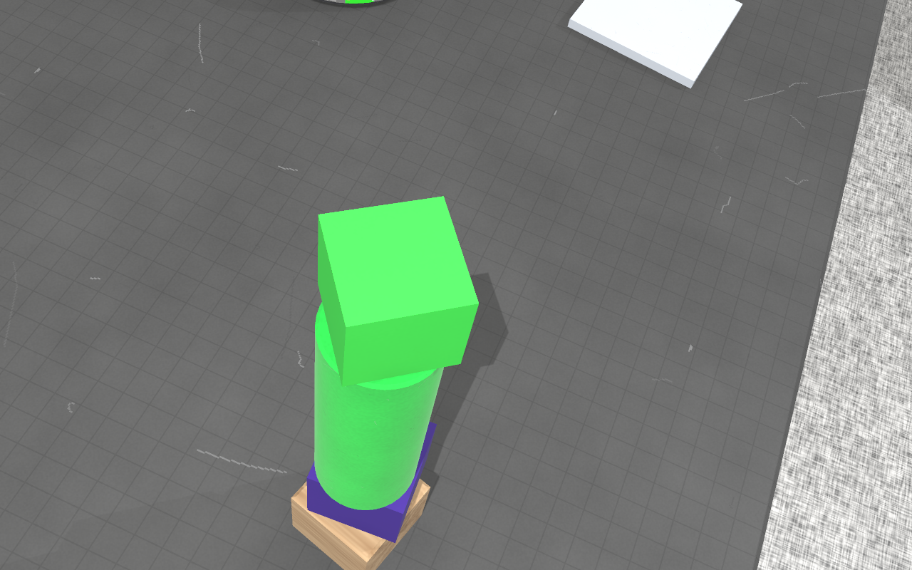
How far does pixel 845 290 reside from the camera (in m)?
1.534

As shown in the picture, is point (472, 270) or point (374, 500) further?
point (472, 270)

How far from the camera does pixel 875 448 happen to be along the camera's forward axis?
138.6 cm

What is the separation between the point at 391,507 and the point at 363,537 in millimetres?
30

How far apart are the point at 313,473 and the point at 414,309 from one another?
0.108 m

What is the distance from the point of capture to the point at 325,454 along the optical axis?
0.765 ft

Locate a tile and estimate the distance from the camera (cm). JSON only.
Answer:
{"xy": [659, 31], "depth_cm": 45.6}

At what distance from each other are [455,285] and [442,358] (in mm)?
21

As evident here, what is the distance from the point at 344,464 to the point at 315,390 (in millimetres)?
26

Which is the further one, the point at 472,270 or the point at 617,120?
the point at 617,120

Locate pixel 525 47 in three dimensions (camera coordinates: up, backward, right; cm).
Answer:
(11.5, -44.5, 3.4)

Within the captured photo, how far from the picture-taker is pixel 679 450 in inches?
13.54

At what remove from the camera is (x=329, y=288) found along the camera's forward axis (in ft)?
0.588

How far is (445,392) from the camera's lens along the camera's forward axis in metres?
0.344

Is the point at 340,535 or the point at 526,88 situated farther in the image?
the point at 526,88

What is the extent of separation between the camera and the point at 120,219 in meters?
0.364

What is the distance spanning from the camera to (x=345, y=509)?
0.270 meters

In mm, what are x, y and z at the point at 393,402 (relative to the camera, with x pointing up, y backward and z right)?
(-25, -194, -13)
